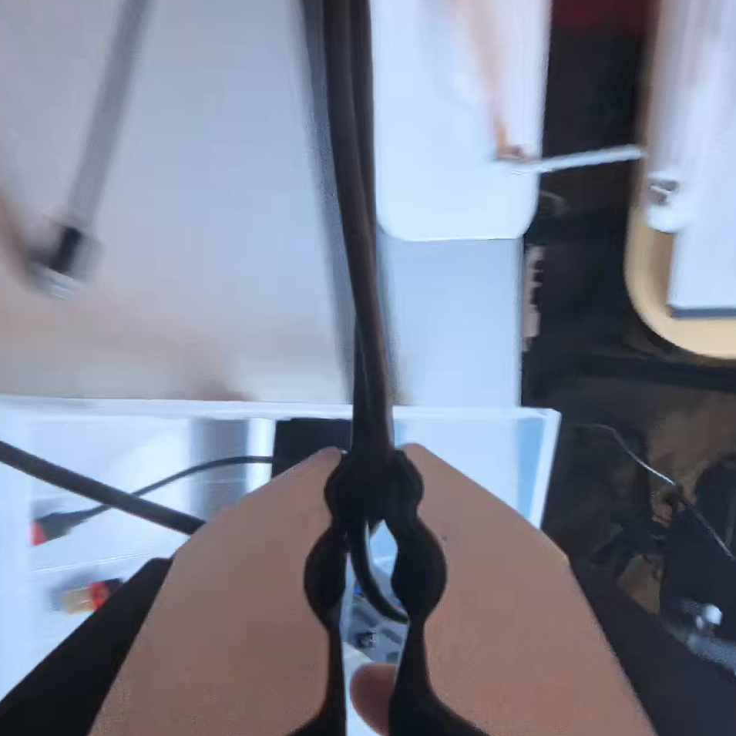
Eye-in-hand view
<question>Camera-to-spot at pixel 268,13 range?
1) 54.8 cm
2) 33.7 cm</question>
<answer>2</answer>
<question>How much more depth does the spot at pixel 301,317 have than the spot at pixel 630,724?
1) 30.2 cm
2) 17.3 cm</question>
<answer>1</answer>
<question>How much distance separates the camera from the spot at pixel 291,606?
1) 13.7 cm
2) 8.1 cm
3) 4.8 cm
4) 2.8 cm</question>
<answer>2</answer>
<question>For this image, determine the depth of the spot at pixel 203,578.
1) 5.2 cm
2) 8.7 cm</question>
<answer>2</answer>
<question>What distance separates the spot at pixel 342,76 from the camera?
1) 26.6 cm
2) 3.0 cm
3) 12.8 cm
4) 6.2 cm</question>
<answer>3</answer>
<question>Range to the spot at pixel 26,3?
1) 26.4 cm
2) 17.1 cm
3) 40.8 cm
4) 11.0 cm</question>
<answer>1</answer>
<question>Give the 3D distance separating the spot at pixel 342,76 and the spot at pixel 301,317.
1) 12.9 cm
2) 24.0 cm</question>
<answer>2</answer>
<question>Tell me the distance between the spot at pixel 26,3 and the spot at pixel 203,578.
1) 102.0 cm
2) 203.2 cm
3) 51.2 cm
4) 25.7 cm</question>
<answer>4</answer>
